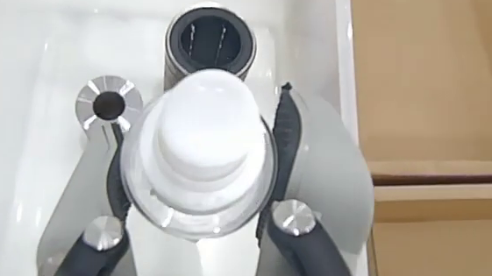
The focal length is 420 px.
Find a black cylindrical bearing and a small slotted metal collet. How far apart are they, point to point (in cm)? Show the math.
Black cylindrical bearing: pixel (209, 44), depth ≈ 25.2 cm
Small slotted metal collet: pixel (107, 104), depth ≈ 23.9 cm
Difference across the image ≈ 6.8 cm
Depth difference = 25.2 - 23.9 = 1.3 cm
Straight-line distance = √(difference across the image² + depth difference²) = √(6.8² + 1.3²) = 6.9 cm
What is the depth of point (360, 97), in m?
0.308
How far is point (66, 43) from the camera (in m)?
0.302
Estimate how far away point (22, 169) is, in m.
0.268
